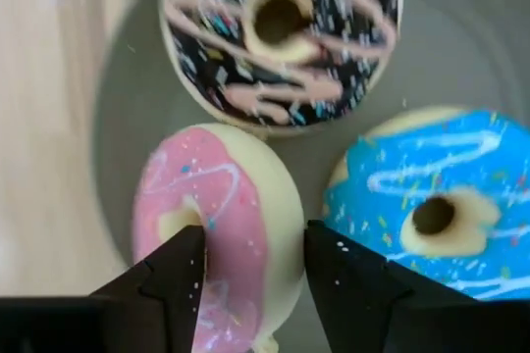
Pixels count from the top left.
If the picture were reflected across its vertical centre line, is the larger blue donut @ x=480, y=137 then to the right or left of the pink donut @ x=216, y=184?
left
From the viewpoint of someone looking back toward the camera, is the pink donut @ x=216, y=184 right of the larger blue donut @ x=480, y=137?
yes
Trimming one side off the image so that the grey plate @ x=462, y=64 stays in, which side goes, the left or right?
left
